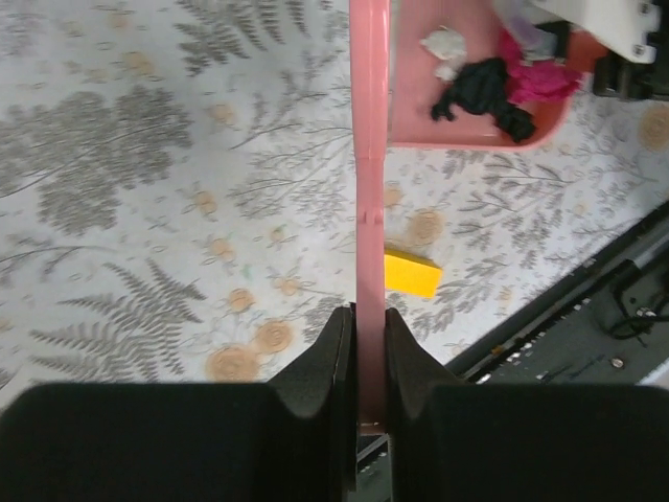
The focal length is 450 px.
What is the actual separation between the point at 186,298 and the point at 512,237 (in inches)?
10.41

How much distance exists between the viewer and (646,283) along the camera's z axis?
384 mm

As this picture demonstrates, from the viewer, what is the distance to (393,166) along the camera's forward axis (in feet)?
1.12

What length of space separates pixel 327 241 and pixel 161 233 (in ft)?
0.39

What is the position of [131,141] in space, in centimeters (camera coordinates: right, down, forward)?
(-13.5, -7.3, 31.5)

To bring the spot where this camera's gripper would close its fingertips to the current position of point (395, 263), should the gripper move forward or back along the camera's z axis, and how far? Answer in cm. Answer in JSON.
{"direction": "forward", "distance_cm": 18.3}

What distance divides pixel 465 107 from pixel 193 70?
0.629ft

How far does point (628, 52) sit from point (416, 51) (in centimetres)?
14.6

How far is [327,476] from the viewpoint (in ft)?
0.19

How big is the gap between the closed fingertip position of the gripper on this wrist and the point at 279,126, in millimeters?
212

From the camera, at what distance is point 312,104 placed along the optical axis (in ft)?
1.06

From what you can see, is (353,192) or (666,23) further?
(353,192)

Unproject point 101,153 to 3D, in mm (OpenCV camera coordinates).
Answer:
(-154, -65, 314)

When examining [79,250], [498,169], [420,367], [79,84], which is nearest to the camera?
[420,367]

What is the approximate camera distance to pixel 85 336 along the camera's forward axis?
1.126 ft

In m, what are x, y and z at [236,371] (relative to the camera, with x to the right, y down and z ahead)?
(-0.077, 0.096, 0.365)

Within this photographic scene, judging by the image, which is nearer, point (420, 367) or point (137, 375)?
point (420, 367)

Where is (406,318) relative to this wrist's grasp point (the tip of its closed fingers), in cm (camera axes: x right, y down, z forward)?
(4.8, 3.6, 22.3)

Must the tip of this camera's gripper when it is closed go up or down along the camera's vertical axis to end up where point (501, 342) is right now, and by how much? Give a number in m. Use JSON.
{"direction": "down", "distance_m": 0.063}

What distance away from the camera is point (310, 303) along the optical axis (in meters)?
0.36

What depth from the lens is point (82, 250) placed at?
328 millimetres

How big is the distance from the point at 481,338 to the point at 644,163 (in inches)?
8.20

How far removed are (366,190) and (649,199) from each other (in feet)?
1.24

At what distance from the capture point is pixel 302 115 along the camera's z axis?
32.3 cm

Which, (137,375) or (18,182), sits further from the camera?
(137,375)

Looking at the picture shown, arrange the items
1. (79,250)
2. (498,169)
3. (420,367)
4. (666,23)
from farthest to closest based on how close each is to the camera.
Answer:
(498,169) → (79,250) → (666,23) → (420,367)

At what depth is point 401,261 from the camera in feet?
1.09
